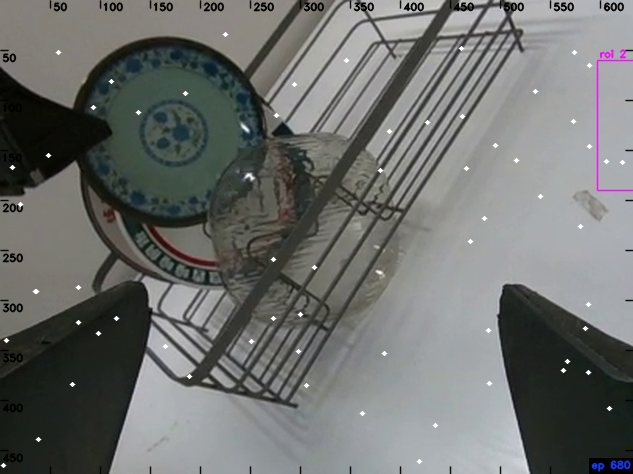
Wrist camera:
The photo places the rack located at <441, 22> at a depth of 0.437m.
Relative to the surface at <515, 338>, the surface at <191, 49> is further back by 0.354m.
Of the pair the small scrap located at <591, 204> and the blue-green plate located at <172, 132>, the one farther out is the blue-green plate.
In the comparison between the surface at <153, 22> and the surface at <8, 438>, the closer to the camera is the surface at <8, 438>.
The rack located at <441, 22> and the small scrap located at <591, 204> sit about 0.169m from each other.
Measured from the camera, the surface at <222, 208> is 0.456m away.
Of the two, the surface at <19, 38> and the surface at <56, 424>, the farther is the surface at <19, 38>.
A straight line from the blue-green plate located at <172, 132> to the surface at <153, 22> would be 0.338m long.
